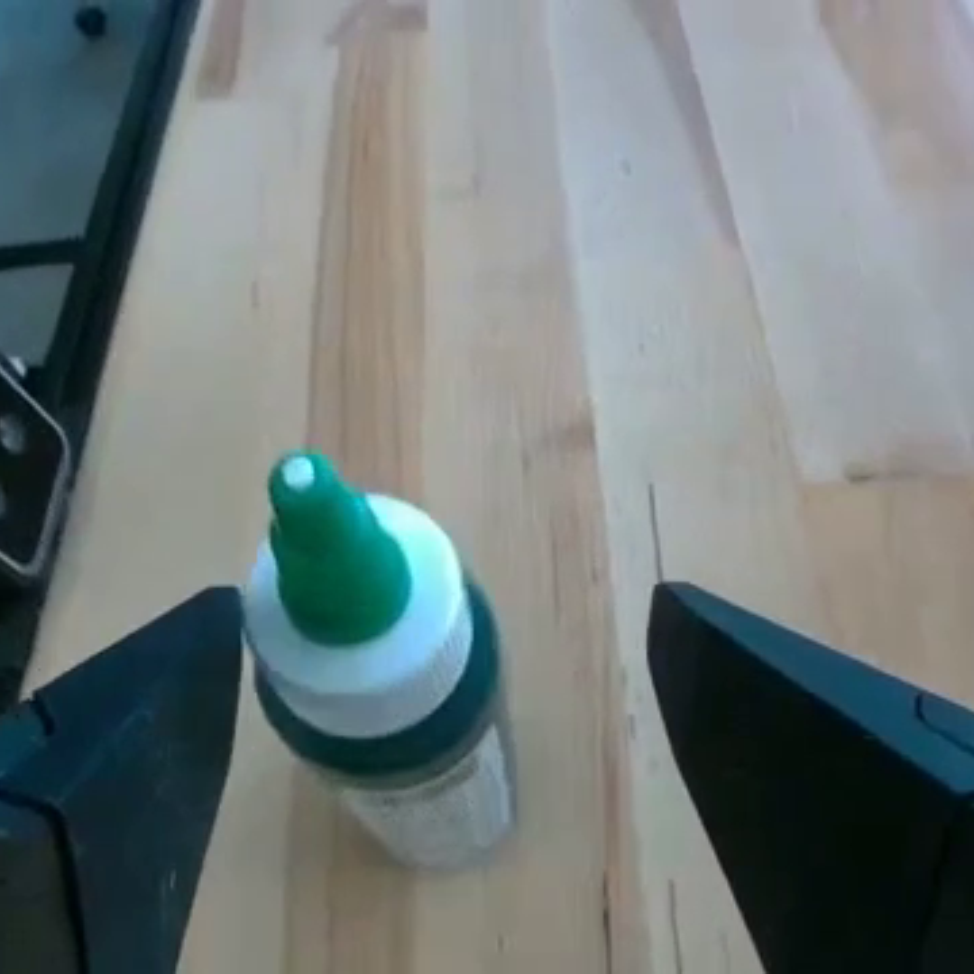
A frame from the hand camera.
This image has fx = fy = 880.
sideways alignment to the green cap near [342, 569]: Left: 1.5cm
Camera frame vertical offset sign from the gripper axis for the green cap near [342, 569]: Up
